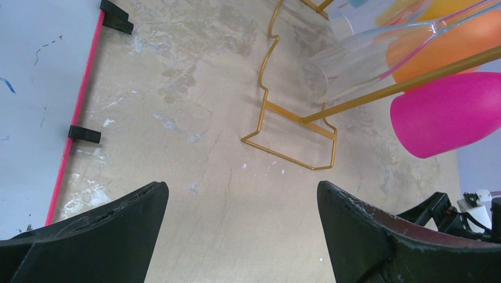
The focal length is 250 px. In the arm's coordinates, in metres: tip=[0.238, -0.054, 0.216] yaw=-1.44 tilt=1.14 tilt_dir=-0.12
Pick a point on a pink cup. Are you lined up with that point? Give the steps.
Pink cup: pixel (446, 114)
Going straight down, the gripper lands at: (167, 197)
Error right in the picture ≈ 0.227 m
Error up in the picture ≈ 0.082 m
Picture right, in the arm's axes = (cos(yaw), sin(yaw)) = (cos(-1.44), sin(-1.44)) = (0.130, -0.991)
Picture up, in the arm's axes = (-sin(yaw), cos(yaw)) = (0.991, 0.130)
Move = error right · picture right + error up · picture up = 0.227 · (0.130, -0.991) + 0.082 · (0.991, 0.130) = (0.111, -0.214) m
New position = tip + move = (0.238, -0.054) + (0.111, -0.214) = (0.349, -0.268) m
Length of the move = √(0.111² + (-0.214)²) = 0.241 m
Lined up (within 0.02 m)? 0.241 ≥ 0.02, so no
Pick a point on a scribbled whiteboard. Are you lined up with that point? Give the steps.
Scribbled whiteboard: pixel (47, 26)
Going straight down, the gripper lands at: (167, 197)
Error right in the picture ≈ -0.136 m
Error up in the picture ≈ 0.148 m
Picture right, in the arm's axes = (cos(yaw), sin(yaw)) = (cos(-1.44), sin(-1.44)) = (0.130, -0.991)
Picture up, in the arm's axes = (-sin(yaw), cos(yaw)) = (0.991, 0.130)
Move = error right · picture right + error up · picture up = -0.136 · (0.130, -0.991) + 0.148 · (0.991, 0.130) = (0.129, 0.154) m
New position = tip + move = (0.238, -0.054) + (0.129, 0.154) = (0.367, 0.100) m
Length of the move = √(0.129² + 0.154²) = 0.201 m
Lined up (within 0.02 m)? 0.201 ≥ 0.02, so no
